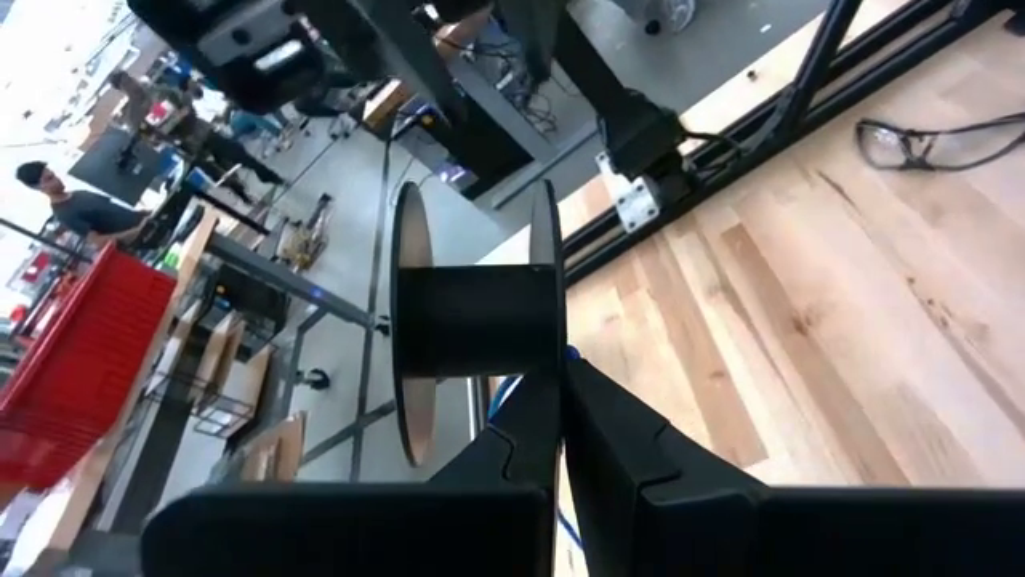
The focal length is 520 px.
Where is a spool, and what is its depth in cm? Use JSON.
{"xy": [478, 314], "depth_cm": 11.6}
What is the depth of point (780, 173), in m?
0.604
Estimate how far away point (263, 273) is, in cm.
209.5
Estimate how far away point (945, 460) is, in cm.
38.4
